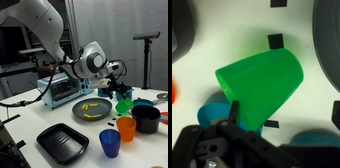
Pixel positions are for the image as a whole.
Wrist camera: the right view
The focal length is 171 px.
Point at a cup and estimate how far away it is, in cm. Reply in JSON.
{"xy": [263, 82], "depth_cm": 16.3}
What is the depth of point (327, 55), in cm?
18.3
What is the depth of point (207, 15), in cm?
20.9
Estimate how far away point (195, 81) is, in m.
0.283
